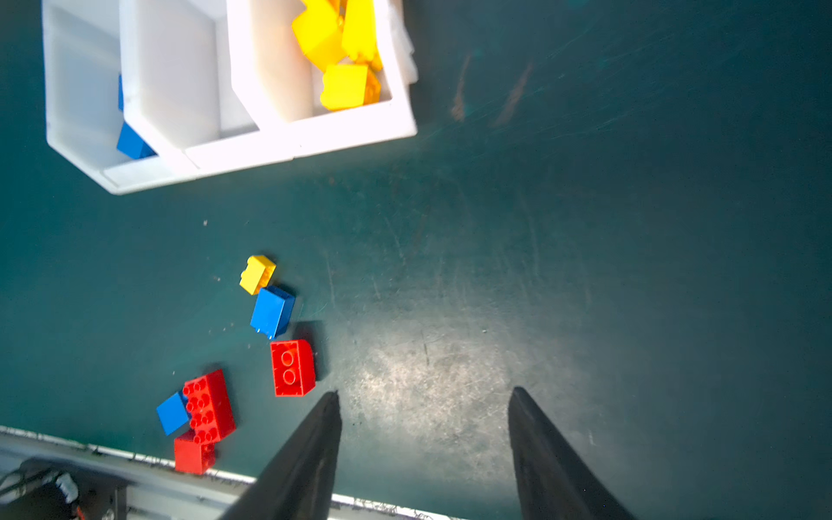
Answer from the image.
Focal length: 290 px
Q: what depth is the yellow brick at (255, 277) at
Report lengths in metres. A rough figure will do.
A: About 0.29 m.
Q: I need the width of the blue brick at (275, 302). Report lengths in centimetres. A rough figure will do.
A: About 4 cm.
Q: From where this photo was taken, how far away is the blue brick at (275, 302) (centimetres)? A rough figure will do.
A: About 28 cm.
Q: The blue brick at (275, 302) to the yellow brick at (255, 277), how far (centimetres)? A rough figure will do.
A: About 3 cm.
